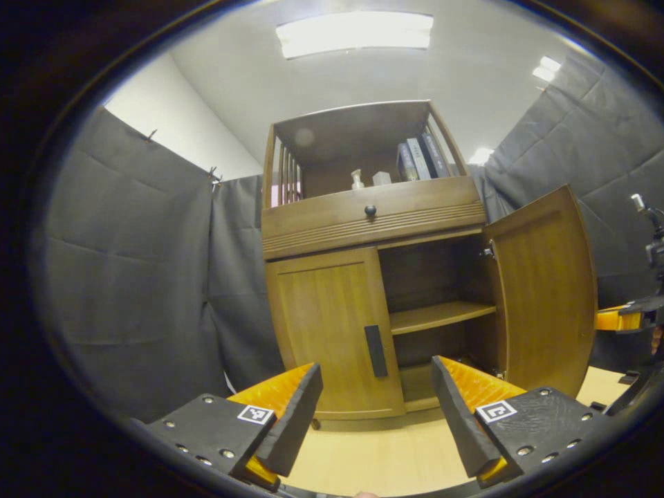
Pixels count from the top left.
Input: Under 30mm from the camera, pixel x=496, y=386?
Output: Nope.
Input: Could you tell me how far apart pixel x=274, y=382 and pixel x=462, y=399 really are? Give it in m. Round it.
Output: 0.10m.
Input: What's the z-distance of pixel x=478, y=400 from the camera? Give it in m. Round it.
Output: 0.06m.
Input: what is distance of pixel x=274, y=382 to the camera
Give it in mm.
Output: 107mm.
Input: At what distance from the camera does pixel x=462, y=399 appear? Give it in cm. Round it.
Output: 7cm.
